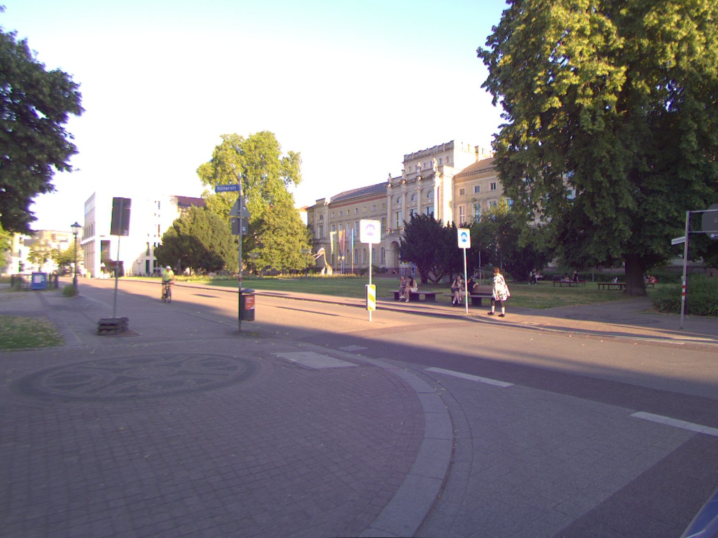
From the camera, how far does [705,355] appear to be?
7478 mm

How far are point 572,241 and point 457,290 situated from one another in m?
9.96

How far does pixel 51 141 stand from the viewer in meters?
11.2

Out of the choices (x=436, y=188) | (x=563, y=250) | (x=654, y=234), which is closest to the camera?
(x=654, y=234)

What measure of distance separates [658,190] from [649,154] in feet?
6.76

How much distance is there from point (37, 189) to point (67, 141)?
4.41 feet

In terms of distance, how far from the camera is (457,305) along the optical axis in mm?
18656

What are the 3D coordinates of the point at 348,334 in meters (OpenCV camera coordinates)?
(-0.26, 1.52, 10.81)

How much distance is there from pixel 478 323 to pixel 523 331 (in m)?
2.16

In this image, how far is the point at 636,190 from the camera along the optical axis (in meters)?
22.9

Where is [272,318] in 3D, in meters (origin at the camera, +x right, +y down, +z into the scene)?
(-2.75, 1.52, 14.36)

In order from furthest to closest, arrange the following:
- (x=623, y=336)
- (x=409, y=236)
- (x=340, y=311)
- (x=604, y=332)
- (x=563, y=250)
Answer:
(x=409, y=236) → (x=563, y=250) → (x=340, y=311) → (x=604, y=332) → (x=623, y=336)

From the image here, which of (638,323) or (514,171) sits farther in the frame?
(514,171)

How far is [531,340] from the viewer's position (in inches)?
368

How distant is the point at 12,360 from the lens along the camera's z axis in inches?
273

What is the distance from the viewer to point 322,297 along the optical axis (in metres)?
23.6

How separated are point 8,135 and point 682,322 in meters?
18.5

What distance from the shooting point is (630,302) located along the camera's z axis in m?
18.9

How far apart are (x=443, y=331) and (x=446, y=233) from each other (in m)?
20.2

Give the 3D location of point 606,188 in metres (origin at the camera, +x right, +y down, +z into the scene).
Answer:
(11.74, -3.65, 20.58)

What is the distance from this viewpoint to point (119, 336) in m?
9.69

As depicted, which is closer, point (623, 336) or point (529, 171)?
point (623, 336)

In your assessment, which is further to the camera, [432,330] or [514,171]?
[514,171]
